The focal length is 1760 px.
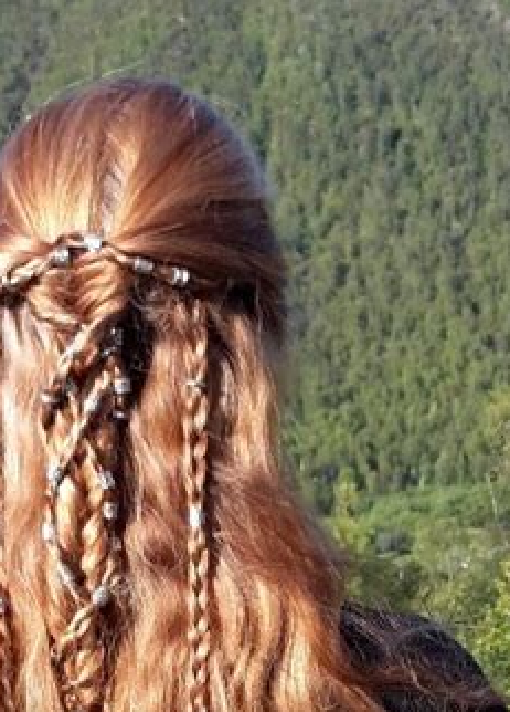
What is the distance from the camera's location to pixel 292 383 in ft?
5.37

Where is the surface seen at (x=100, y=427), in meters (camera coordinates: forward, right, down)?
(1.49, -0.13, 0.06)

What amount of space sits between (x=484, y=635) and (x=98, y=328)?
18.6 metres

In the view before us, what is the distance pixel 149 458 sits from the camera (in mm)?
1502

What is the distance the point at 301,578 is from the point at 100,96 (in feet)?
1.53

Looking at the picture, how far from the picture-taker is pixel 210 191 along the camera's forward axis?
5.04ft

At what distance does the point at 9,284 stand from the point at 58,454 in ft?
0.54

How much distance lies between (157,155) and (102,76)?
24cm

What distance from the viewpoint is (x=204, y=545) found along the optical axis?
1.47 meters

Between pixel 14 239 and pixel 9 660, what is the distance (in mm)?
367

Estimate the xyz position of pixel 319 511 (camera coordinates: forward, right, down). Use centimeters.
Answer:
(161, 6, 14)

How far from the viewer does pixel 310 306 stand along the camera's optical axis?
199 centimetres

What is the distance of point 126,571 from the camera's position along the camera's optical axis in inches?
58.0

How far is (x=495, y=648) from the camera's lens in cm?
1914

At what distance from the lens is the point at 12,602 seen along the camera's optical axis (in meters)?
1.47

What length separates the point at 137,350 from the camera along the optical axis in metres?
1.53

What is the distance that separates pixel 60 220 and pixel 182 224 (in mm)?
107

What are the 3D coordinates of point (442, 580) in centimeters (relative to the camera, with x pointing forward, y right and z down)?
(4364, 465, 555)
